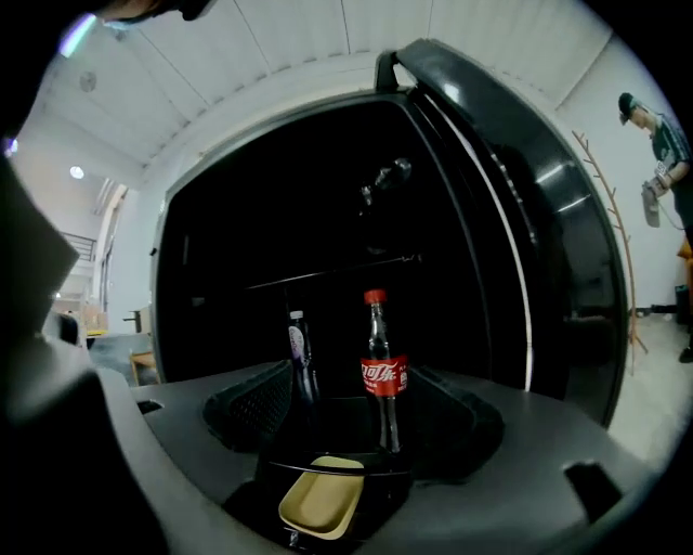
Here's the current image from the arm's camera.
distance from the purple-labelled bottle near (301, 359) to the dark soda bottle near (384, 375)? 0.254 m
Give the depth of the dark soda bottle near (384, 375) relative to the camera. 0.183 m
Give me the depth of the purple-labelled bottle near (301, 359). 0.367 m
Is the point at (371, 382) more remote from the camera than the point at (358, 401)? No
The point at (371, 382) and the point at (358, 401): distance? 0.236 m
